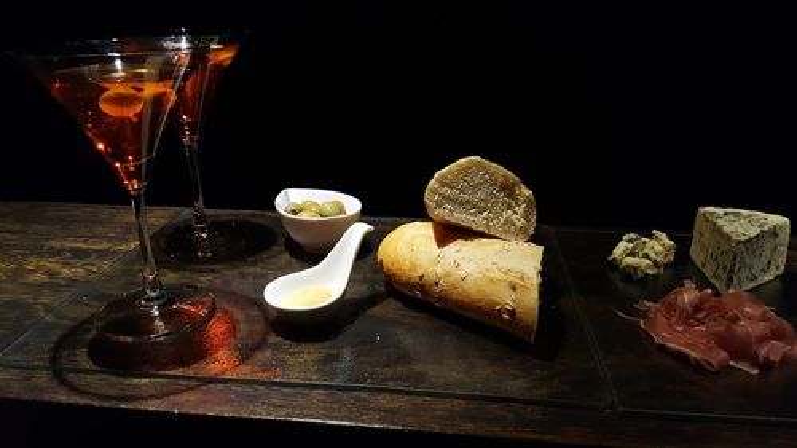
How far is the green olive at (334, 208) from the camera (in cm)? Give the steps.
Edge pixels: (320, 209), (345, 207)
Physical span parallel to the image plane: about 2.1 cm
Apparent span = sqrt((345 - 320)^2 + (209 - 207)^2) = 25 px
Focal length: about 530 px
Depth = focal length * physical span / apparent span = 530 * 2.1 / 25 = 44.5 cm
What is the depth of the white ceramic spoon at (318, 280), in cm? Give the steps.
Edge pixels: (265, 303), (374, 227)
Physical span parallel to the image plane: about 9.7 cm
Apparent span = sqrt((374 - 265)^2 + (303 - 227)^2) = 133 px
Depth = focal length * physical span / apparent span = 530 * 9.7 / 133 = 38.7 cm
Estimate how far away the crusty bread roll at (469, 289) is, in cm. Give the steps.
Edge pixels: (380, 243), (540, 296)
Physical span parallel to the image plane: about 11.5 cm
Apparent span = sqrt((540 - 380)^2 + (296 - 243)^2) = 169 px
Depth = focal length * physical span / apparent span = 530 * 11.5 / 169 = 36.1 cm
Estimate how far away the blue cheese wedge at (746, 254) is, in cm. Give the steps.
Edge pixels: (689, 247), (788, 247)
Physical span parallel to the image plane: about 7.5 cm
Apparent span = 788 - 689 = 99 px
Depth = focal length * physical span / apparent span = 530 * 7.5 / 99 = 40.2 cm
